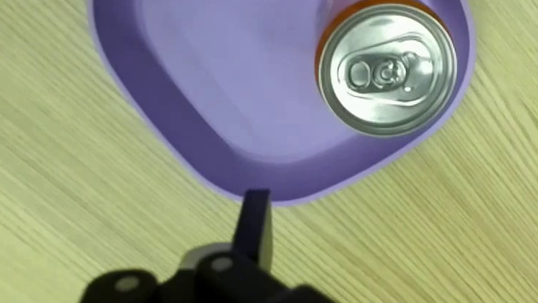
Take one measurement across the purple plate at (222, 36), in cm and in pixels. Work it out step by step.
Physical size: about 20.1 cm
Edges: (97, 47), (474, 47)
Size in pixels = 474 - 97 = 377 px
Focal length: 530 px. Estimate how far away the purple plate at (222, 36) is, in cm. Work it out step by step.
Distance from the camera = focal length * physical size / size in pixels = 530 * 20.1 / 377 = 28.3 cm
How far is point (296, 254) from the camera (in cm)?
37.5
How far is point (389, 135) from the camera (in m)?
0.22
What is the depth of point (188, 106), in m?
0.33
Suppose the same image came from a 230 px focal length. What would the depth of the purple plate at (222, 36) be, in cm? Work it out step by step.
Distance from the camera = focal length * physical size / size in pixels = 230 * 20.1 / 377 = 12.3 cm
